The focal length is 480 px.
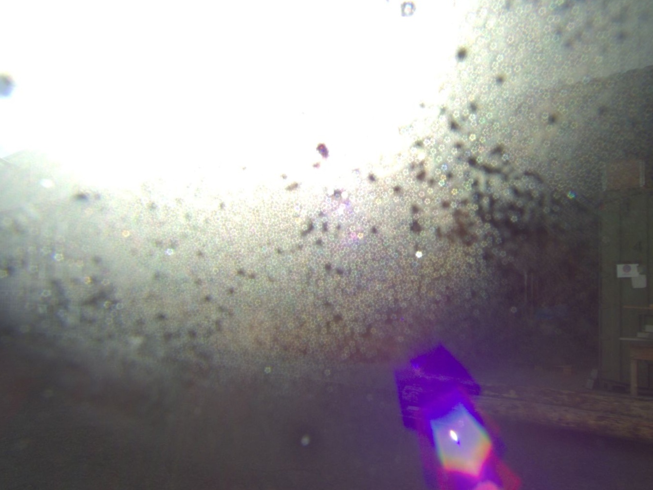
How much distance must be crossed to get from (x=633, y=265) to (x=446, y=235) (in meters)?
4.23

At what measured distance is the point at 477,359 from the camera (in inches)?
394

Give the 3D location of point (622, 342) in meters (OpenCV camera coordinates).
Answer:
(4.34, 1.37, 6.56)

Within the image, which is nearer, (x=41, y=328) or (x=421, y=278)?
(x=421, y=278)

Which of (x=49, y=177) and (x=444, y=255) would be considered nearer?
(x=444, y=255)

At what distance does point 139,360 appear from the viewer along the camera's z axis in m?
10.1

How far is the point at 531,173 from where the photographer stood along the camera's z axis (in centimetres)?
1350

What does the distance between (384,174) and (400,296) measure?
6.28 m

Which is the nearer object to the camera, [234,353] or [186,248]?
[234,353]

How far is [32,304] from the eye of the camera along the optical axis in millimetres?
15534

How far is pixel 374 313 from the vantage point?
9096 mm

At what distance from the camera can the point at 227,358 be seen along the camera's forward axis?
10176 mm

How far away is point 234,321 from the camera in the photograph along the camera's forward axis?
414 inches

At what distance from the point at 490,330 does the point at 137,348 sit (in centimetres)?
830

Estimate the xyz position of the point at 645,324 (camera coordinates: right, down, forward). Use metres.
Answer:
(4.58, 1.09, 6.40)

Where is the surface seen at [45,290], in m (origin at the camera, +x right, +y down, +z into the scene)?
(-8.63, 1.37, 15.78)

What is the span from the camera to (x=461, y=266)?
10.1m

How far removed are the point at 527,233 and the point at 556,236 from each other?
1.23m

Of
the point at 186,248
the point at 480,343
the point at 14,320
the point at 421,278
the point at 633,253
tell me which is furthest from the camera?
the point at 186,248

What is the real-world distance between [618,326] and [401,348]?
5987mm

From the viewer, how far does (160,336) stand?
1492 centimetres

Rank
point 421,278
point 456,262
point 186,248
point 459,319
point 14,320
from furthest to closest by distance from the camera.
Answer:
point 186,248 > point 14,320 > point 456,262 > point 421,278 > point 459,319

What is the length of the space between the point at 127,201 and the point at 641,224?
20609 mm
